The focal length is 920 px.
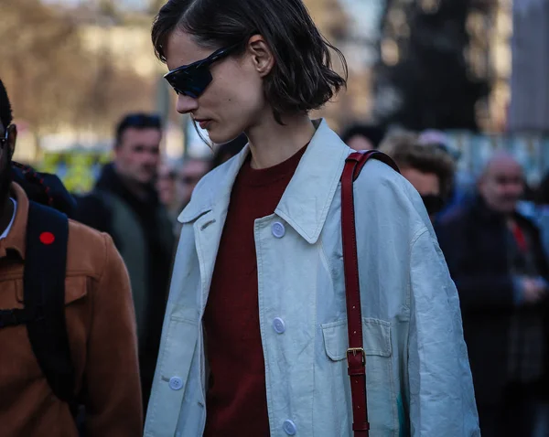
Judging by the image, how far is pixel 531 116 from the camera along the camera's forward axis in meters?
23.1

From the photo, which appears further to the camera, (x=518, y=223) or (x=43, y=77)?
(x=43, y=77)

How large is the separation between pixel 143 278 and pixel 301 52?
3183 mm

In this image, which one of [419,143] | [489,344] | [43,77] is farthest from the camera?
[43,77]

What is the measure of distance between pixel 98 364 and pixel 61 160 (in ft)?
48.5

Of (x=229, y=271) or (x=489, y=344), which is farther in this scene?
(x=489, y=344)

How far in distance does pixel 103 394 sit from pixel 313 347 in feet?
2.63

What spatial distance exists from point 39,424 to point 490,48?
2776cm

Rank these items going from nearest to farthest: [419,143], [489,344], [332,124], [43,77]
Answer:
[419,143], [489,344], [43,77], [332,124]

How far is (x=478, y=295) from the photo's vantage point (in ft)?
18.6

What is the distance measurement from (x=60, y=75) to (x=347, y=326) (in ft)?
104

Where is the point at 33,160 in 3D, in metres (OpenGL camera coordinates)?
(-7.83, 1.89, -30.02)

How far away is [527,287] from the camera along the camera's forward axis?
5727mm

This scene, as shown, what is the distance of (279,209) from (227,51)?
0.44 metres

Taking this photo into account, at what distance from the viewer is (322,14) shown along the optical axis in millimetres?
36844

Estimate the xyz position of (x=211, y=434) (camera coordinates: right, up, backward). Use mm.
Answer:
(-173, -597, -2551)

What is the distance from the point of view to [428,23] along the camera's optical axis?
2330 cm

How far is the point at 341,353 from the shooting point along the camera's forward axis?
2334mm

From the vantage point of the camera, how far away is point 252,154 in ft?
8.71

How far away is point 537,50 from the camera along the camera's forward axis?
22703mm

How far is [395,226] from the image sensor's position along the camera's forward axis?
2328 mm

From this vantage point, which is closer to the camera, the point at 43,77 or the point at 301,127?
the point at 301,127

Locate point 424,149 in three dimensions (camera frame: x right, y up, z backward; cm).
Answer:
(64, 30, -397)
